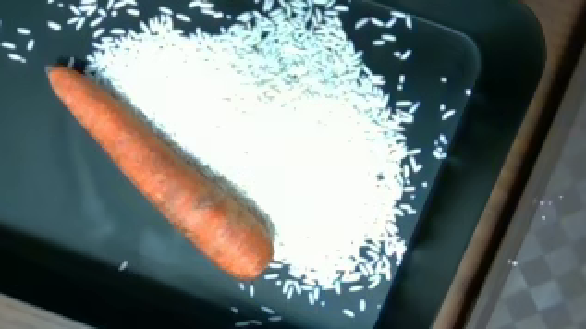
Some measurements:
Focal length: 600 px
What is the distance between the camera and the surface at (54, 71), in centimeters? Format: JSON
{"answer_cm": 27.0}
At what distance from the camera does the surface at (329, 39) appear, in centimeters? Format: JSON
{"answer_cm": 28.4}
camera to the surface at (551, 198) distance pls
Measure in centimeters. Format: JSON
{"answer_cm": 29.3}
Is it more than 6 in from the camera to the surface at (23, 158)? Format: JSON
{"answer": true}
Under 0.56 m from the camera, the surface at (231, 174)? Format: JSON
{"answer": true}
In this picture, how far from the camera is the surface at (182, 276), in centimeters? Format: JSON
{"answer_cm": 28.9}
